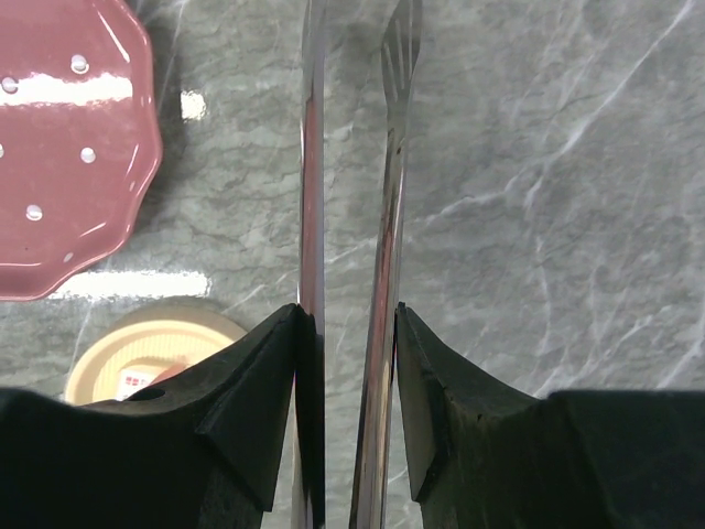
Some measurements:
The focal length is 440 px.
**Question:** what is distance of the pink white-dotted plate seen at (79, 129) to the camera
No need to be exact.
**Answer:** 21 centimetres

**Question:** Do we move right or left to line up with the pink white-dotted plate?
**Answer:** left

